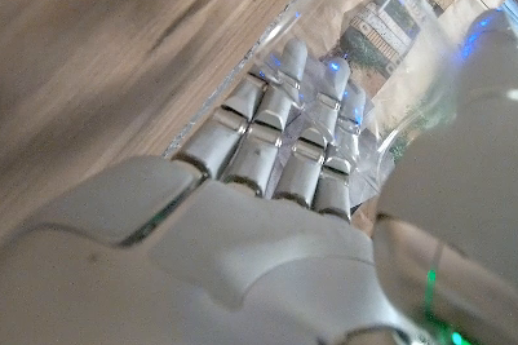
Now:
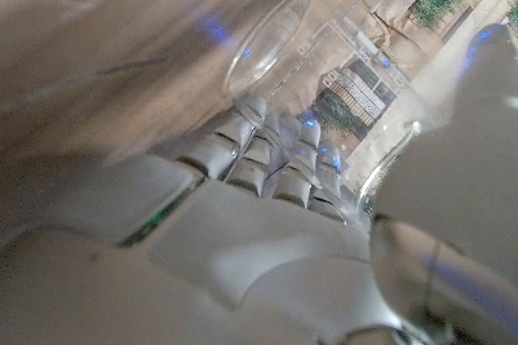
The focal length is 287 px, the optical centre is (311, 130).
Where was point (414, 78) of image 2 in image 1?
[448, 7]
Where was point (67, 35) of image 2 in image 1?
out of view
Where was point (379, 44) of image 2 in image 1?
out of view
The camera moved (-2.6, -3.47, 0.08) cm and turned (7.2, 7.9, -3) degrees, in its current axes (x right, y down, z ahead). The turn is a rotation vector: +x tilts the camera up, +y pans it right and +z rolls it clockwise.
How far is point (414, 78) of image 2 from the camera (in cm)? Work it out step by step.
Match in image 1: (448, 7)
Lens distortion: small, but non-square pixels can throw off triangulation
Estimated depth ≈ 65.9 cm
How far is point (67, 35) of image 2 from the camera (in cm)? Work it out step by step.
Match in image 1: out of view, so can't triangulate
Estimated depth ≈ 4.8 cm
